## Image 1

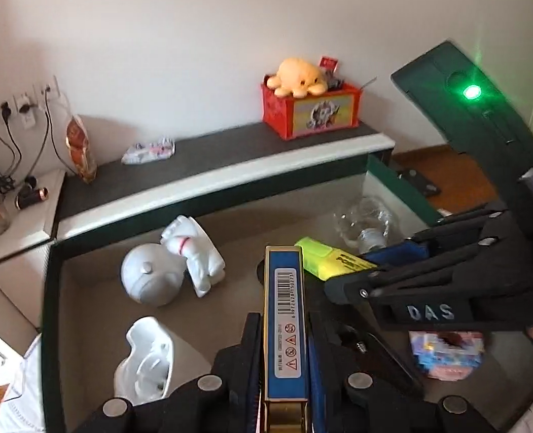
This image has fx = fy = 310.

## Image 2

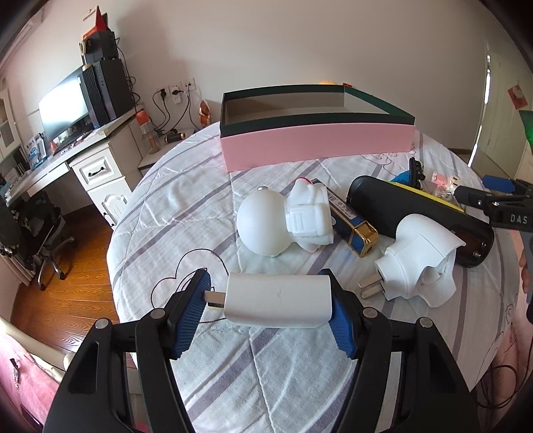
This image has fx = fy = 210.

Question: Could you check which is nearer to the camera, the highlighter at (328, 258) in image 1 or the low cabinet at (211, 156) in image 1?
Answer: highlighter

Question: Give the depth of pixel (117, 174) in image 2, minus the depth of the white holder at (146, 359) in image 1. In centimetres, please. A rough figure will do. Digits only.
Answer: 66

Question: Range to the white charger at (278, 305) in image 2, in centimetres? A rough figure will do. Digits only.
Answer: 9

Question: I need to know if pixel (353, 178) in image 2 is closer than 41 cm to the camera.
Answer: Yes.

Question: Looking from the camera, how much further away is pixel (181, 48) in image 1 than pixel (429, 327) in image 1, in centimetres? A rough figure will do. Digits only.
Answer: 84

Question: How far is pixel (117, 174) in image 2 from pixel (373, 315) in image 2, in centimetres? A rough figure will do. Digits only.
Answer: 108

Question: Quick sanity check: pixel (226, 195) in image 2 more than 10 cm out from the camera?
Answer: Yes.

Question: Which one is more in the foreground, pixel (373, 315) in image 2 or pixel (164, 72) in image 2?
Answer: pixel (373, 315) in image 2

